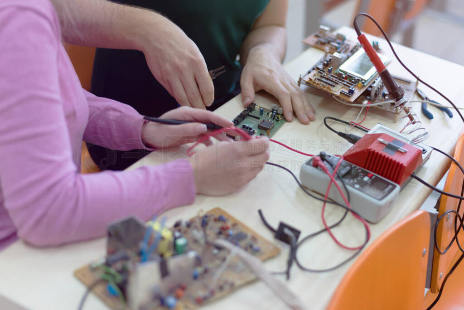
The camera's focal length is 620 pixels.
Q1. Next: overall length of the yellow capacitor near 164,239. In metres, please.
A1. Approx. 0.047 m.

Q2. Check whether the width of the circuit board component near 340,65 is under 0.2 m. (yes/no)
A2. Yes.

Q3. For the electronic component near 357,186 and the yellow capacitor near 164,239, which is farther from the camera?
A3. The electronic component.

